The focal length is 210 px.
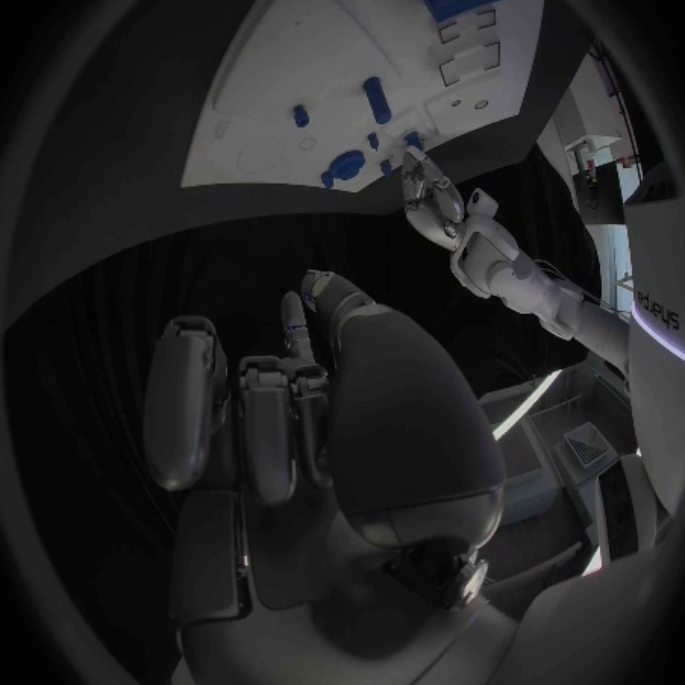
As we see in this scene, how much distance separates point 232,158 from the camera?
17.6cm

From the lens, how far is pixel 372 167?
0.340m

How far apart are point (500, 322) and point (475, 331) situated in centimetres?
17.4

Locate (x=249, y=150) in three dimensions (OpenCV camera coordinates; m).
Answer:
(-0.108, -0.175, 0.178)

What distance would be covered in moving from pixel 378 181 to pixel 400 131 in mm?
199

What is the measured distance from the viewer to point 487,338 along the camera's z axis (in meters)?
0.925

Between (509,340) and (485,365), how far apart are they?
190 mm

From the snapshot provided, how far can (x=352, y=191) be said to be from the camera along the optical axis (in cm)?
42.4

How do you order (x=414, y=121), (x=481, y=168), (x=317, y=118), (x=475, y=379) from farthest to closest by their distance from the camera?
(x=475, y=379) > (x=481, y=168) > (x=414, y=121) > (x=317, y=118)

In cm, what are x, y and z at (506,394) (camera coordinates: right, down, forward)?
(193.8, 50.7, 190.3)

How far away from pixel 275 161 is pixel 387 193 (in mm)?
406

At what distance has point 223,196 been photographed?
24.1 cm

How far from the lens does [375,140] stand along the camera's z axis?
237mm

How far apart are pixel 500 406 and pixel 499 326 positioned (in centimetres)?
156.5

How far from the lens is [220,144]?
0.147m

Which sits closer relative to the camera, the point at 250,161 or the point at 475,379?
the point at 250,161

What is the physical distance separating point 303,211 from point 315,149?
224 mm

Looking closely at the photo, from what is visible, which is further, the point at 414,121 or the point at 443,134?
the point at 443,134

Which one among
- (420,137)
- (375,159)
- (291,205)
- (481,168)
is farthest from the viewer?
(481,168)

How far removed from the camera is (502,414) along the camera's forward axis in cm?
182.7

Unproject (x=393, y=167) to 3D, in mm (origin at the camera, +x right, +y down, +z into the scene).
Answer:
(106, -296, 359)

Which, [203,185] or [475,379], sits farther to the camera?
[475,379]

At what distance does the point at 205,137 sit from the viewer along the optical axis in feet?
0.417
